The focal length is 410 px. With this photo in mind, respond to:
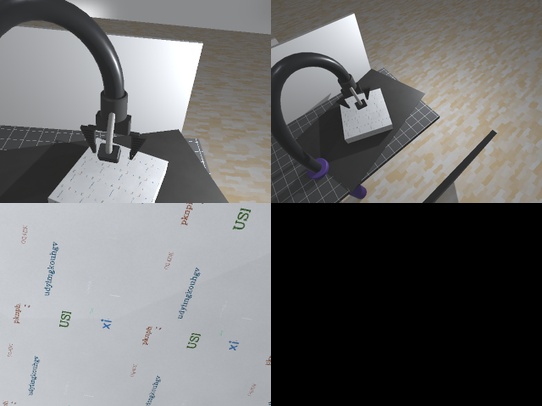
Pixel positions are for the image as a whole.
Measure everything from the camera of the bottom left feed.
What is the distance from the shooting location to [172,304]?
0.171 meters

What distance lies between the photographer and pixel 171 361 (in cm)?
18.7

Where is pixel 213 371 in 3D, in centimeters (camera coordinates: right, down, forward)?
(3.5, 3.0, 19.2)

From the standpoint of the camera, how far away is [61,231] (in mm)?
150

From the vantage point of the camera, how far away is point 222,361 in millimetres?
189

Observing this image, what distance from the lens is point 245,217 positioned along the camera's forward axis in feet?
0.504

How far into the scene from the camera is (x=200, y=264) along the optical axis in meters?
0.162

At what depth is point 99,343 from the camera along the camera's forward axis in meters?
0.179

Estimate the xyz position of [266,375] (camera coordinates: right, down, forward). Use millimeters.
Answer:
(59, 32, 195)

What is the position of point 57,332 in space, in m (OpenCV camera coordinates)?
(-0.034, 0.012, 0.174)

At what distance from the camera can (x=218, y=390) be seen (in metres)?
0.198

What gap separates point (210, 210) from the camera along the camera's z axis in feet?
0.495
